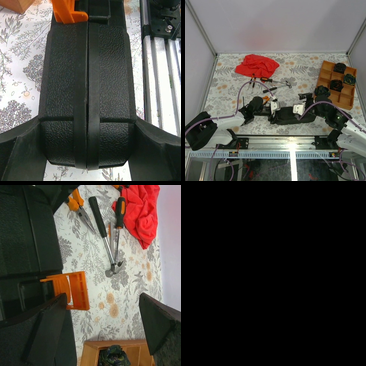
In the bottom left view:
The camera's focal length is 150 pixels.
how far to the orange latch located at (x=75, y=288) from the fingertips
(Unit: cm) Return JSON. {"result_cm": 3}
